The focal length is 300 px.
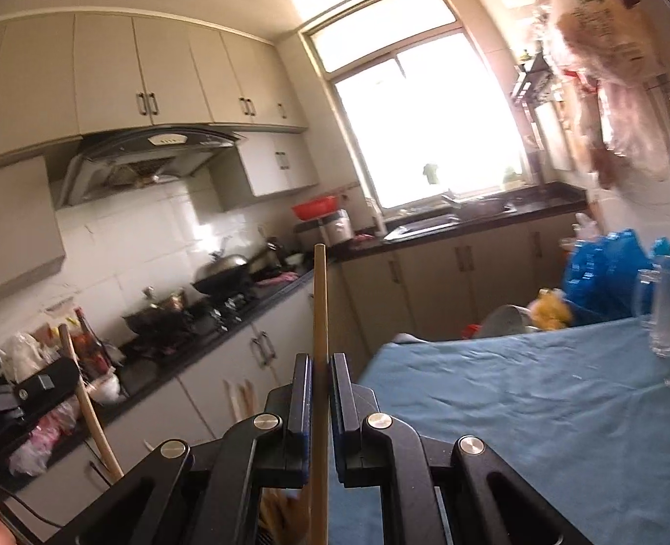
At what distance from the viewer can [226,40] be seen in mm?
1451

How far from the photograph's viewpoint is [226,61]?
1.439m

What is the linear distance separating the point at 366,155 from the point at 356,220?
0.507 metres

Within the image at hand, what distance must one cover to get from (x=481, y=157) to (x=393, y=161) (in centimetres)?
63.6

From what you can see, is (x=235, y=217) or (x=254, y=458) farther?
(x=235, y=217)

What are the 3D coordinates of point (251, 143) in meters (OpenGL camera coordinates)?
(-0.495, 0.785, -1.648)

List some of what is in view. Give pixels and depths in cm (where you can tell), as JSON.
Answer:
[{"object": "glass mug", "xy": [666, 313]}, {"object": "blue tablecloth", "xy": [540, 410], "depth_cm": 32.3}]

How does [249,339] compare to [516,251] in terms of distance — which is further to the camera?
[516,251]

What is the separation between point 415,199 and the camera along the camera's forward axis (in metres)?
2.046

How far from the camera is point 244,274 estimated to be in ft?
4.467

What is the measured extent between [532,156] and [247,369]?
6.205ft

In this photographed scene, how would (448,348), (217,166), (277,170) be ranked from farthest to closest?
(277,170) → (217,166) → (448,348)

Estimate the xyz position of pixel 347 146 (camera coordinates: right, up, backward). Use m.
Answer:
(0.103, 0.910, -2.039)

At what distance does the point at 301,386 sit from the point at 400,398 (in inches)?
17.45

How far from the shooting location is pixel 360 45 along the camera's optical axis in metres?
1.783

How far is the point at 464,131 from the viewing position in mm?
1695

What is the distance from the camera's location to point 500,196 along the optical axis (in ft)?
5.118

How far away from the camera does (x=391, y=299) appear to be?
1.670 metres
